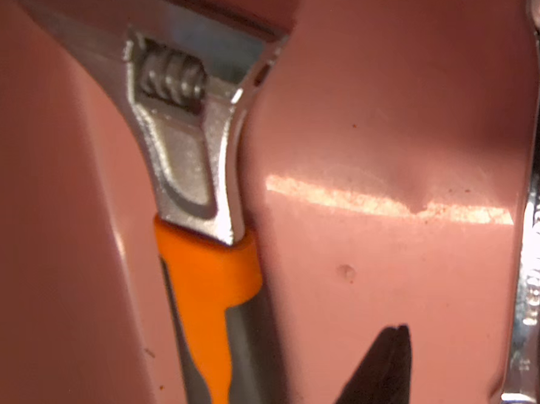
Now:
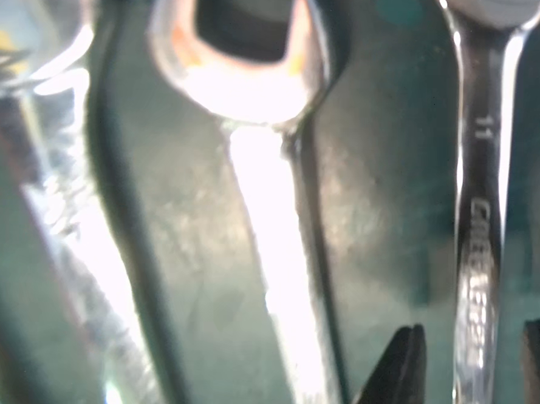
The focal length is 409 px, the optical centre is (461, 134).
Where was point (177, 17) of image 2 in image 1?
out of view
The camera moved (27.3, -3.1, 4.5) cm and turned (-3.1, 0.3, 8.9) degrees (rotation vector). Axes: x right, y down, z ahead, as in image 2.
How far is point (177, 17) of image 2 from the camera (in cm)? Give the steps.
Same point in image 1: out of view, so can't triangulate
Depth by eye: about 7.0 cm
